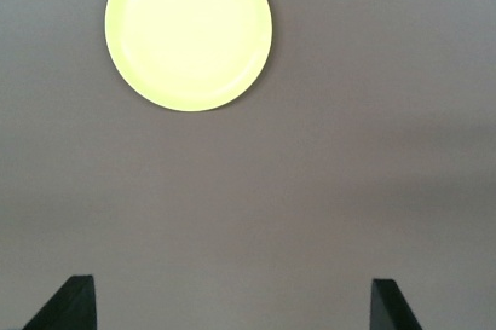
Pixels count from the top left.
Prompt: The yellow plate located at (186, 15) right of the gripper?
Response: Nope

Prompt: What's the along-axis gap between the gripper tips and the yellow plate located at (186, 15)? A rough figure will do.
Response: 39 cm

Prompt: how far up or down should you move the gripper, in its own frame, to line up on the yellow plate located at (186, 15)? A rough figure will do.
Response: Up: 14 cm

